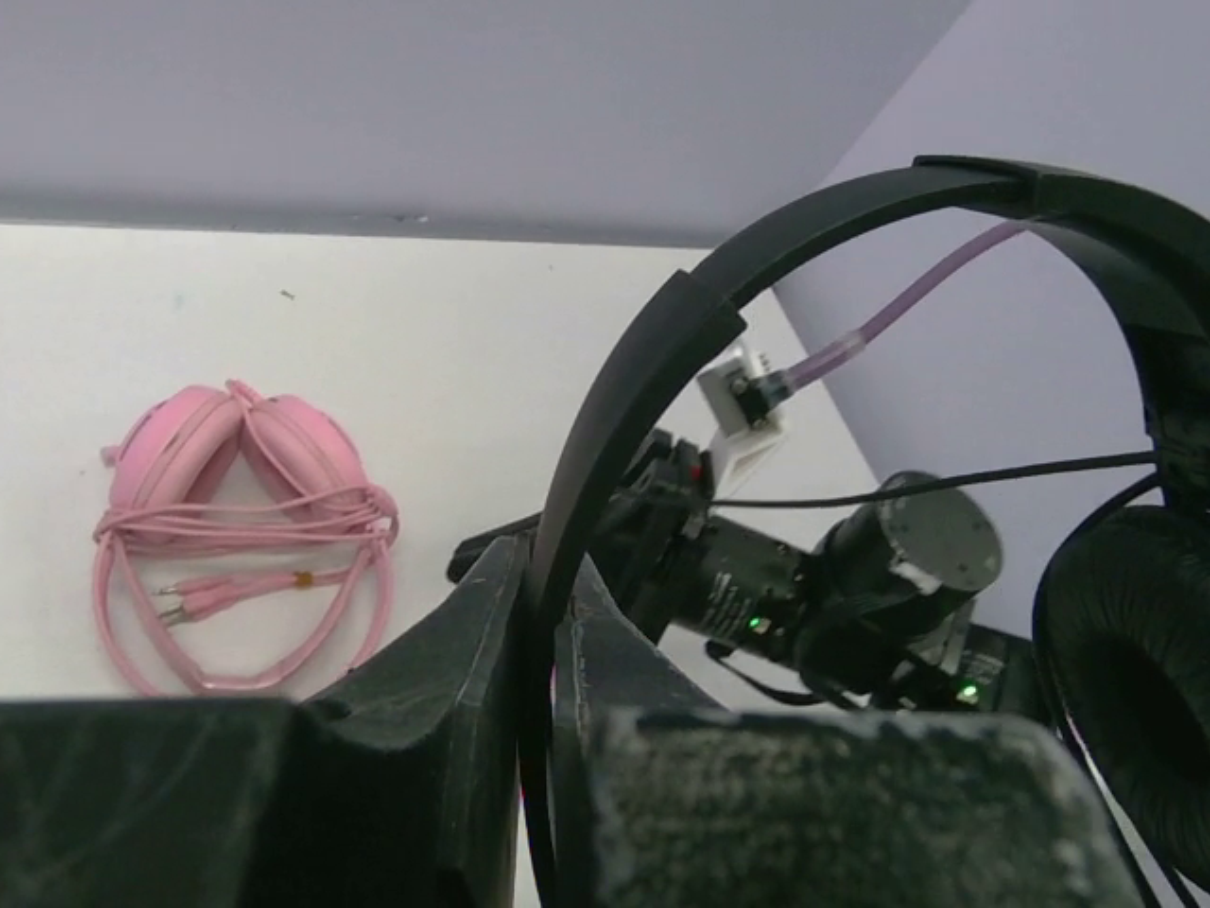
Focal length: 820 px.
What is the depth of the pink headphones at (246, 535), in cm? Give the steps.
Real size ≈ 18.4 cm
Endpoints: (96, 542), (398, 529)
Size in pixels = √((398 - 96)² + (542 - 529)²) = 302 px
Distance = focal length × real size / size in pixels = 820 × 18.4 / 302 = 50.0 cm
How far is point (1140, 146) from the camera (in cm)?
68.9
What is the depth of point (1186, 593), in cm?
12.8
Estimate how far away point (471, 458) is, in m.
0.688
